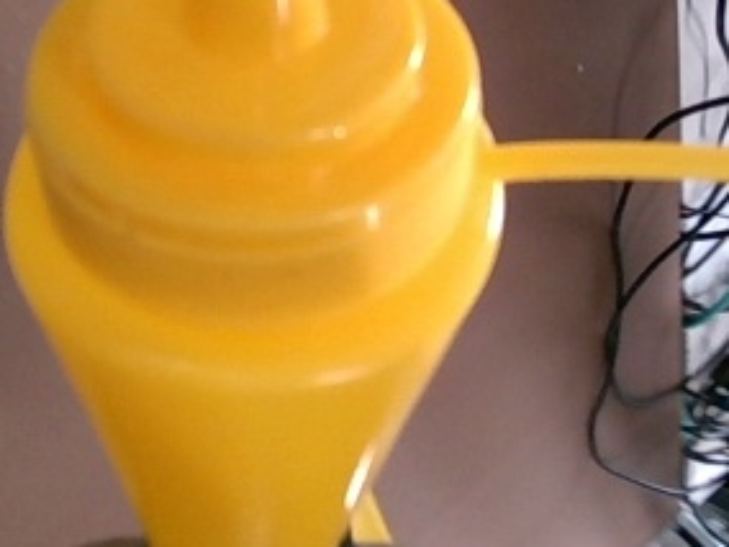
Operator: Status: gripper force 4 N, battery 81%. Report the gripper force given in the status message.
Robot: 4 N
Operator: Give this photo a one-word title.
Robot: Squeeze
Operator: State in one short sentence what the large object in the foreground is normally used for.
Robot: It is normally used for squeezing out sauces or other liquids.
Operator: Compute the depth of the yellow squeeze bottle at column 252, row 193 in camera coordinates. (in millimetres) Leave out the unit.
Robot: 85
Operator: I'd like to know the distance between point column 198, row 21 and the yellow squeeze bottle at column 252, row 193. (in millimetres) Leave out the unit.
Robot: 16
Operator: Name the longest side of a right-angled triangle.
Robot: The hypotenuse
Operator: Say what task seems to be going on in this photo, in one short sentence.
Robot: A squeeze bottle seems to be being picked up or held.
